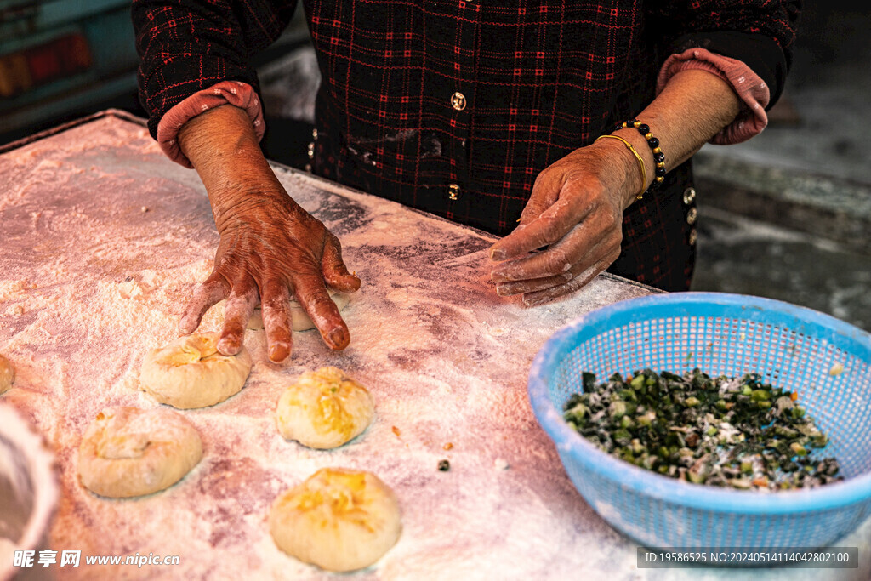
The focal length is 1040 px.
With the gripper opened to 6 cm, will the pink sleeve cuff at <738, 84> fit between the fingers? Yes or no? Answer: no
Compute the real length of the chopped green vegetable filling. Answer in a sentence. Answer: The physical length of the chopped green vegetable filling comes to roughly 18.7 cm.
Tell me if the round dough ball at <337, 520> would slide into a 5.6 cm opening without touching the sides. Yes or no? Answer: no
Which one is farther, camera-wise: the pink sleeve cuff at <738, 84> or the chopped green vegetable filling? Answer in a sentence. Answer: Checking the pink sleeve cuff at <738, 84> against the chopped green vegetable filling, the farther from the camera turns out to be the pink sleeve cuff.
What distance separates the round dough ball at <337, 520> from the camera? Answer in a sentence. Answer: Measured from the camera, the round dough ball at <337, 520> is 67.0 cm away.
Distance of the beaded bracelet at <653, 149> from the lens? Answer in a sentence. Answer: The distance from the camera to the beaded bracelet at <653, 149> is 90.4 cm.
